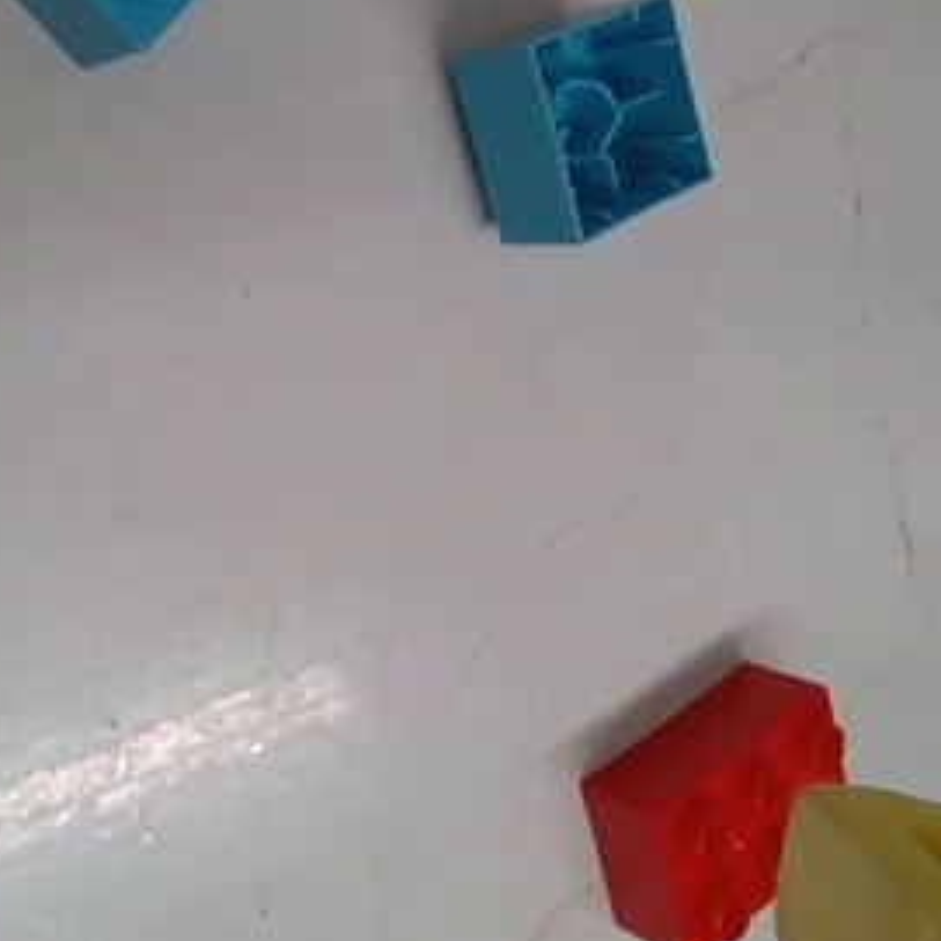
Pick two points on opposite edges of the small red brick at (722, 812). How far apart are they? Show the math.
Actual size ≈ 5.4 cm
Endpoints: (610, 895), (842, 725)
Apparent size = √((842 − 610)² + (895 − 725)²) = 288 px
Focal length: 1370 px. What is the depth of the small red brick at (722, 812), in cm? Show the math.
Depth = focal length × actual size / apparent size = 1370 × 5.4 / 288 = 25.7 cm
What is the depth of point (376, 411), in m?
0.217
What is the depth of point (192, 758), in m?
0.202
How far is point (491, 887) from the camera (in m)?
0.236
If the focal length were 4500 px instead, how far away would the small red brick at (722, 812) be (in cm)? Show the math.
Depth = focal length × actual size / apparent size = 4500 × 5.4 / 288 = 84.4 cm
